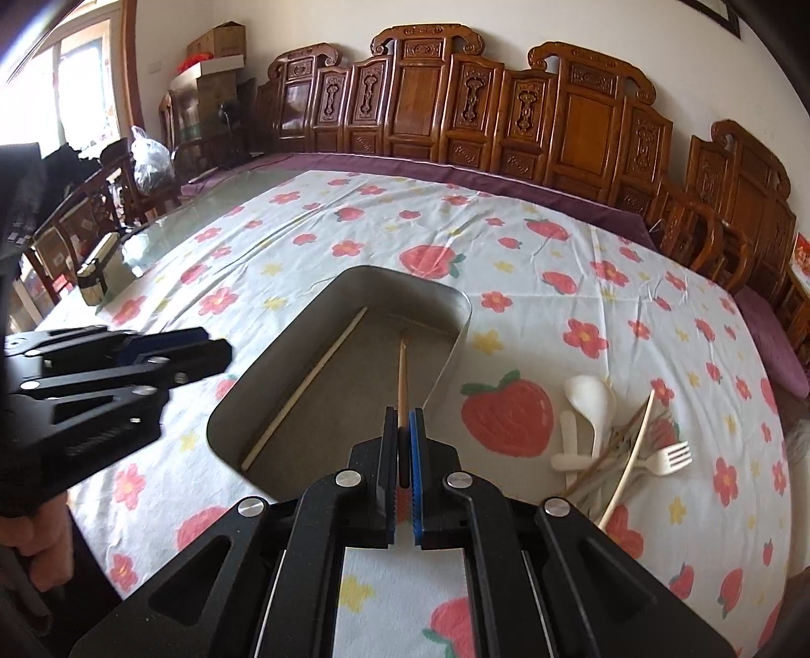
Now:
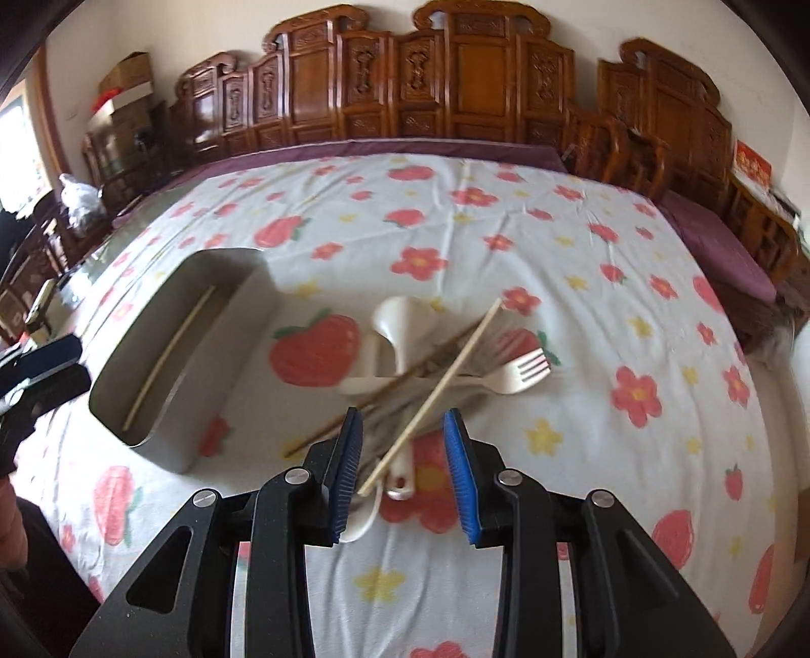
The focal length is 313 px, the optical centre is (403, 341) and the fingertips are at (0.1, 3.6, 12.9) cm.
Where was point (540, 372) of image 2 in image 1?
[684, 461]
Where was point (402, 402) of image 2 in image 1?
[601, 479]
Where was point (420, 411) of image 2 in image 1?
[618, 488]
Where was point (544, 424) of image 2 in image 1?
[678, 501]
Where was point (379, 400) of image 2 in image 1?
[589, 477]
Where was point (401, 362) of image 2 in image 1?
[598, 442]
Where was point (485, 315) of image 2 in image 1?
[646, 404]
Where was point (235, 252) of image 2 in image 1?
[415, 280]
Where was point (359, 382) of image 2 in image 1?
[571, 459]
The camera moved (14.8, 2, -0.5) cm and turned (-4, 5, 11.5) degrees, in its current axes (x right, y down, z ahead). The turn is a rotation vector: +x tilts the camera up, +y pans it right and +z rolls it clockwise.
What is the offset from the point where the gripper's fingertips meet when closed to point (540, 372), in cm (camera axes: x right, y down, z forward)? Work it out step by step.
Match in image 1: (684, 461)
Lens distortion: too large to triangulate
Depth ~ 20.4 cm
Right of the camera ~ 9.7 cm
Down from the camera ~ 2.2 cm
From the fingertips = (right, down, depth) - fingertips = (9.7, 2.2, 20.4) - (0.1, 3.6, 12.9) = (9.6, -1.4, 7.5) cm
Between the fingers? no
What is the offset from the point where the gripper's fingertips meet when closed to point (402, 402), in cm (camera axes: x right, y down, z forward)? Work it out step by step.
Match in image 1: (601, 479)
Lens distortion: too large to triangulate
Depth ~ 20.7 cm
Right of the camera = (x - centre x) * depth / focal length = (402 - 403) * 20.7 / 313 = -0.1 cm
Down from the camera = (y - centre y) * depth / focal length = (402 - 341) * 20.7 / 313 = 4.0 cm
From the fingertips = (right, down, depth) - fingertips = (-0.1, 4.0, 20.7) - (0.1, 3.6, 12.9) = (-0.2, 0.4, 7.8) cm
Between the fingers? no
